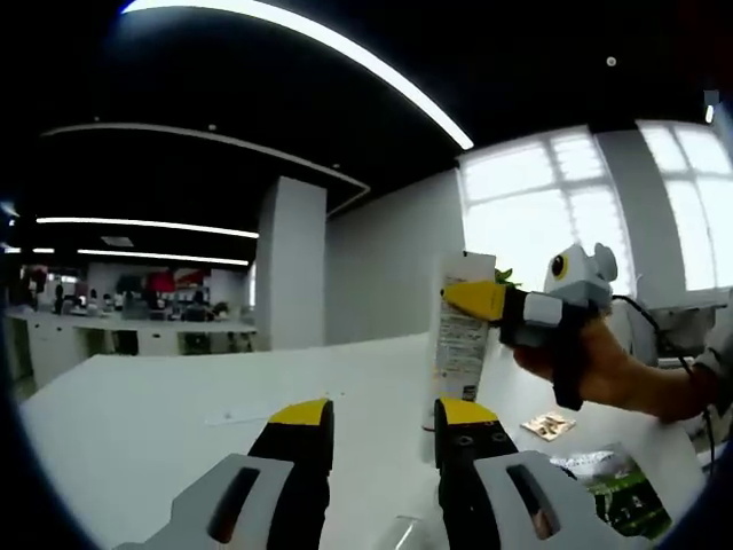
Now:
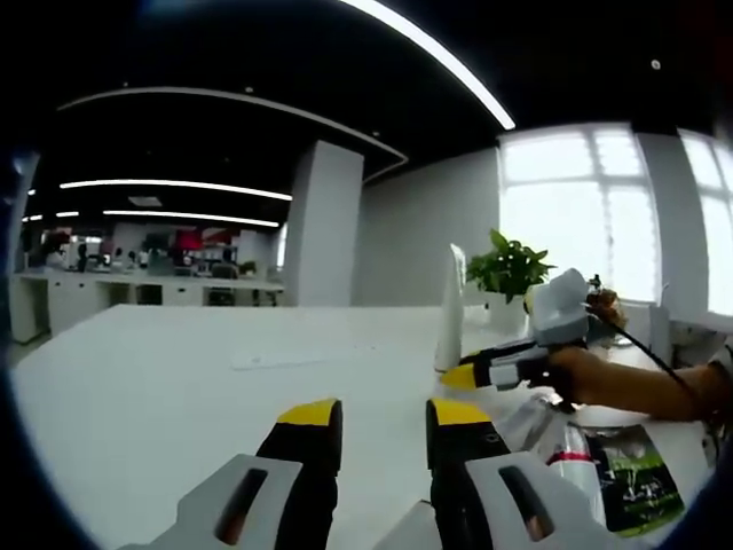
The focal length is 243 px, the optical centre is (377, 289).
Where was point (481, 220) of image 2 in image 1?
[446, 243]
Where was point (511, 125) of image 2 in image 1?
[469, 145]
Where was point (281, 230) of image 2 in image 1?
[250, 269]
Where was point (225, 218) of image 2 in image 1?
[195, 258]
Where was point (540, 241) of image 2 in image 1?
[507, 259]
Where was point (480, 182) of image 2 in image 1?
[442, 205]
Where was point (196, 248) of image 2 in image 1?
[169, 289]
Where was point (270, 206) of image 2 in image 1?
[239, 245]
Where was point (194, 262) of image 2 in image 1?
[167, 305]
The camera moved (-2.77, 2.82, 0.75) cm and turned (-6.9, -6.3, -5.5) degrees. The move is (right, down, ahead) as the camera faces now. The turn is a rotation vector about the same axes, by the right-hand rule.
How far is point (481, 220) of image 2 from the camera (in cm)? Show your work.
Match in image 1: (446, 243)
Lens distortion: too large to triangulate
Depth ≈ 246.7 cm
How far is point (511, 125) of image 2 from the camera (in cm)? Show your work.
Match in image 1: (469, 145)
Lens distortion: too large to triangulate
Depth ≈ 176.2 cm
